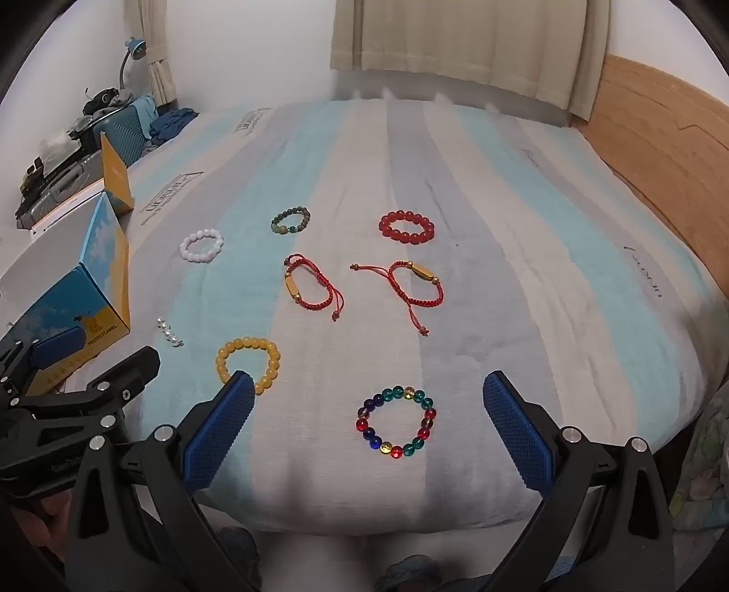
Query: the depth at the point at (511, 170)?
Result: 24.9 inches
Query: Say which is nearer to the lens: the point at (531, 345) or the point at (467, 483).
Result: The point at (467, 483)
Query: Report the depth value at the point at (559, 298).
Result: 12.6 inches
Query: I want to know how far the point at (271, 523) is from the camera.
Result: 6.7 inches
